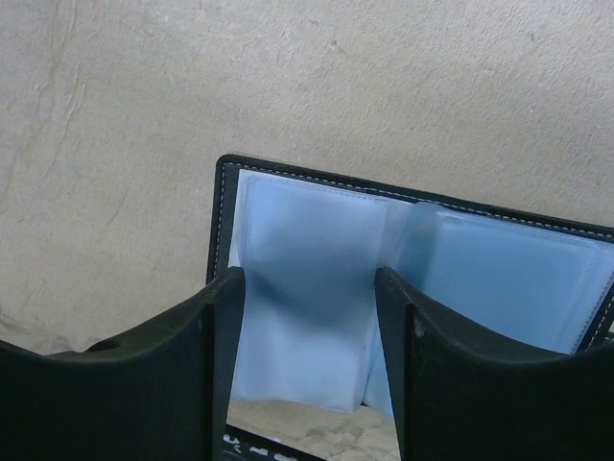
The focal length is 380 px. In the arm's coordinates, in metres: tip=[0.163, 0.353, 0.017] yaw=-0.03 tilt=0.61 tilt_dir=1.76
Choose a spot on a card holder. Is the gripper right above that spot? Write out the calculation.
Card holder: at (310, 235)
Going straight down, the gripper lands at: (310, 275)
Gap right in the image ≈ 0.000 m
Gap up in the image ≈ 0.017 m
Image right, in the arm's axes = (cos(yaw), sin(yaw)) = (cos(-0.03), sin(-0.03)) = (1.000, -0.030)
Image up, in the arm's axes = (-sin(yaw), cos(yaw)) = (0.030, 1.000)
Move = gap right × image right + gap up × image up = 0.000 × (1.000, -0.030) + 0.017 × (0.030, 1.000) = (0.001, 0.017) m
Target = tip + move = (0.163, 0.353) + (0.001, 0.017) = (0.164, 0.370) m
Distance to move = √(0.001² + 0.017²) = 0.017 m
Lined up (within 0.02 m)? 0.017 < 0.02, so yes
